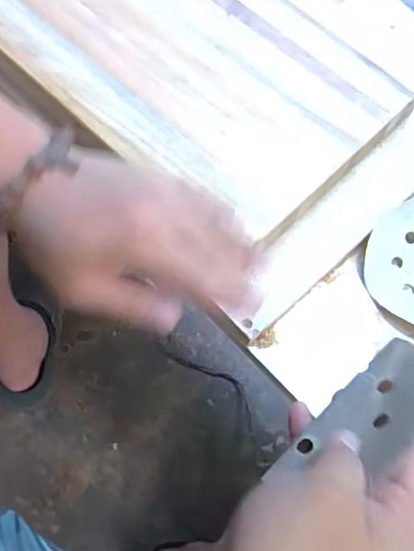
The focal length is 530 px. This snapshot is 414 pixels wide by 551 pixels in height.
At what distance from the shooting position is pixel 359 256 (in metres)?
0.457

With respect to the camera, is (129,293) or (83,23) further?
(83,23)

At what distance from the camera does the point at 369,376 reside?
327 mm

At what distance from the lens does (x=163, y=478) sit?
2.855ft

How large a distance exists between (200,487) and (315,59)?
26.83 inches

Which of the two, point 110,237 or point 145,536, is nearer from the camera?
point 110,237

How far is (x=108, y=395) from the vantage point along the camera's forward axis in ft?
2.885

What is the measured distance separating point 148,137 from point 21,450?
673mm

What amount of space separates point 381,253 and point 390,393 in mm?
173

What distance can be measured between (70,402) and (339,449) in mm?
657

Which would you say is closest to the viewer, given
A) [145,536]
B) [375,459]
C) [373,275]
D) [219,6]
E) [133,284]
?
[375,459]

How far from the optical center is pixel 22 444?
2.932 feet

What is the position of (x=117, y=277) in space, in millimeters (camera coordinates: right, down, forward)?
(-53, 1, 308)

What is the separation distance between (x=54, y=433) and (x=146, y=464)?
0.529 feet

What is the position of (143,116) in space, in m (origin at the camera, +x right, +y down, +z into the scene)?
(-0.053, -0.132, 0.440)

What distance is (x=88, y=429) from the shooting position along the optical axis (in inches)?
33.71

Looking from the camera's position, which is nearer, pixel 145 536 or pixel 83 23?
pixel 83 23

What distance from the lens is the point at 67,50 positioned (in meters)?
0.466

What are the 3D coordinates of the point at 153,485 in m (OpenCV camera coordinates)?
(-0.089, 0.348, 0.864)

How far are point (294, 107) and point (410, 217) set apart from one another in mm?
140

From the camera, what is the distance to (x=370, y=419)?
0.303 metres

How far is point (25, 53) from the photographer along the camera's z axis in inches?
18.09

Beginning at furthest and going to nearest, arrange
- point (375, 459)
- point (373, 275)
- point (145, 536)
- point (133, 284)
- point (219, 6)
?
1. point (145, 536)
2. point (219, 6)
3. point (373, 275)
4. point (133, 284)
5. point (375, 459)
